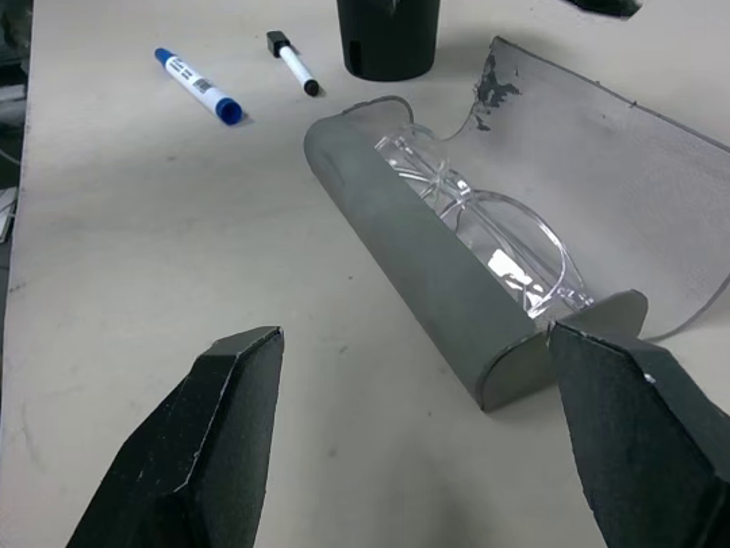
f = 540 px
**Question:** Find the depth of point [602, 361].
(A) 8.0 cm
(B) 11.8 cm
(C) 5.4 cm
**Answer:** A

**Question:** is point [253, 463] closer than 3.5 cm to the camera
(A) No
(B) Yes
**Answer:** A

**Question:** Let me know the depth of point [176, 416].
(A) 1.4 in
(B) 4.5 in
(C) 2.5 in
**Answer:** C

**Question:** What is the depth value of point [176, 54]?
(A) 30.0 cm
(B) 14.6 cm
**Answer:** A

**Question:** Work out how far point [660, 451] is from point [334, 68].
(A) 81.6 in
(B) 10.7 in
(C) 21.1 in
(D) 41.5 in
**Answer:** B

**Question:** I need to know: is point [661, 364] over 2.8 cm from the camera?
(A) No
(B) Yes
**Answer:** B

